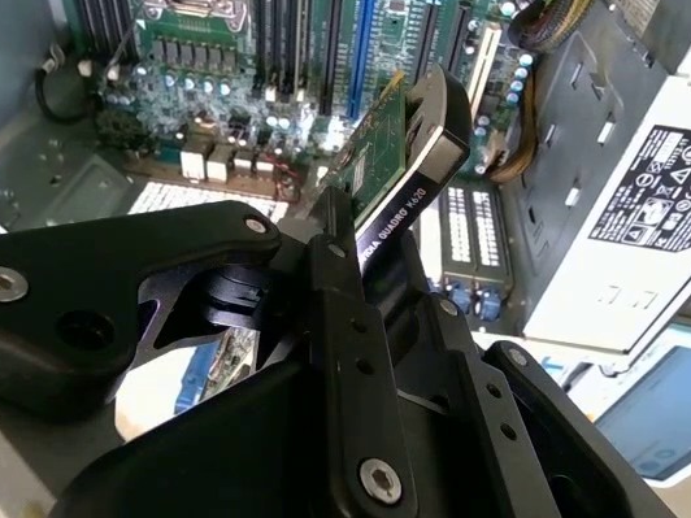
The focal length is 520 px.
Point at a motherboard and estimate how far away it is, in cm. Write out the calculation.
Pixel: (244, 53)
Opposite edges: (96, 69), (529, 69)
Span in pixels = 529 − 96 = 433 px
Actual span ≈ 30.4 cm
Distance from the camera = focal length × actual span / span in pixels = 520 × 30.4 / 433 = 36.5 cm
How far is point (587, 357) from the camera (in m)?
0.313
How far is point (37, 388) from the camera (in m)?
0.062
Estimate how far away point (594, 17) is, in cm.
27.0
